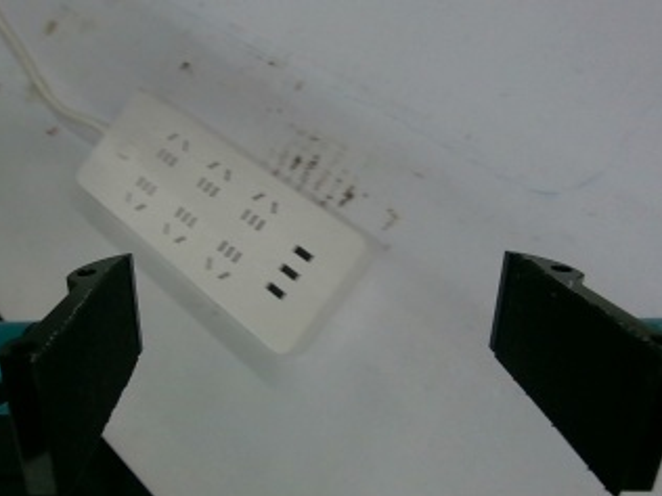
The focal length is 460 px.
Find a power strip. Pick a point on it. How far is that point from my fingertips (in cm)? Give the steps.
Where the fingertips would meet: at (303, 277), depth ≈ 11.2 cm
Power strip: at (223, 214), depth ≈ 29.9 cm
Ahead = object depth - fingertip depth = 29.9 - 11.2 = 18.7 cm
Right of the fingertips ≈ -3.8 cm
Down from the fingertips ≈ -3.0 cm
Distance = √(ahead² + right² + down²) = √(18.7² + (-3.8)² + (-3.0)²) = 19.3 cm
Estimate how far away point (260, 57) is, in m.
0.352
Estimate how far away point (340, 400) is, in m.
0.278
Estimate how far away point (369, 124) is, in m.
0.312
